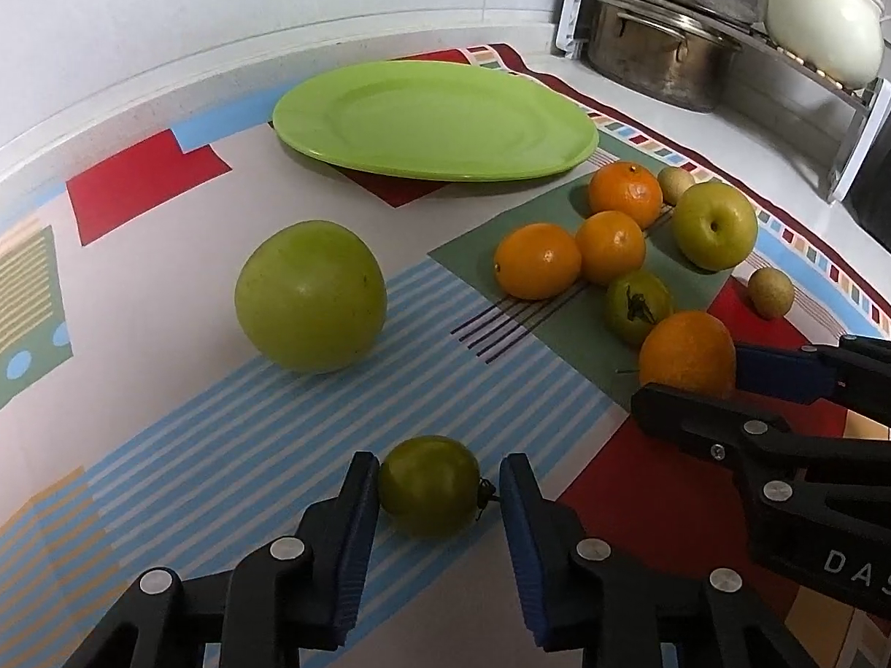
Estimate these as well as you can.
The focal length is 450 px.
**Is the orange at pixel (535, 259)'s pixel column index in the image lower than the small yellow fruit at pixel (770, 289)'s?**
yes

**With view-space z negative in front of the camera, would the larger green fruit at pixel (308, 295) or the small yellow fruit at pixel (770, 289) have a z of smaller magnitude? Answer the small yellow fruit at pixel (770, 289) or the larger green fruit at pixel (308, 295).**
the larger green fruit

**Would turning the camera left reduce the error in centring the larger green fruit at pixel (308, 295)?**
yes

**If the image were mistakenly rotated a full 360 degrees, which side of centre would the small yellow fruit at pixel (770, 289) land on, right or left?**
right

